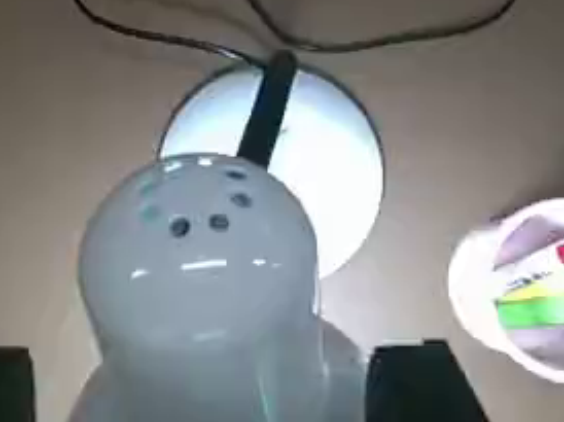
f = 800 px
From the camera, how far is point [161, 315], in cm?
15.2 cm
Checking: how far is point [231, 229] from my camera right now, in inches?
6.1 in
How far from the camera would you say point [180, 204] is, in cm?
15.7 cm
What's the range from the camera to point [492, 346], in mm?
464 mm
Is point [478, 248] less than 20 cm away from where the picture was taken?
no
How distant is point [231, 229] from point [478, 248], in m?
0.304 m
